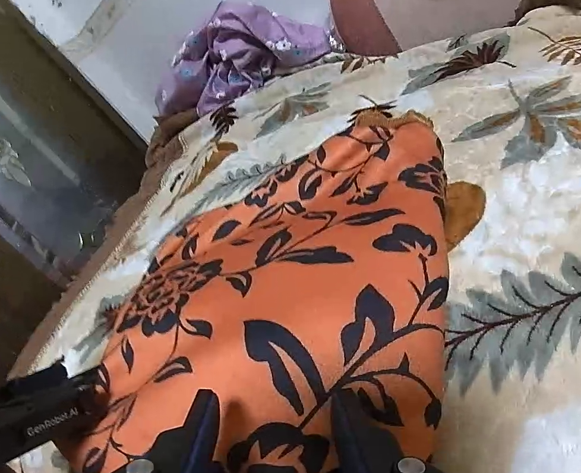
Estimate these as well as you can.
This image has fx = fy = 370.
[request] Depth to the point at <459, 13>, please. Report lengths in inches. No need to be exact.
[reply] 18in
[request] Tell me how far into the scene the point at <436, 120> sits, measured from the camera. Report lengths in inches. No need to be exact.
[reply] 13in
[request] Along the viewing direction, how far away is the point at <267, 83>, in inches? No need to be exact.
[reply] 27in
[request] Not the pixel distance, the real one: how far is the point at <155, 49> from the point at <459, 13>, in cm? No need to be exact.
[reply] 93cm
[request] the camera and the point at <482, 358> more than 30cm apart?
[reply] No
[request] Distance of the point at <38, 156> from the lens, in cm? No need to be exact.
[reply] 92cm
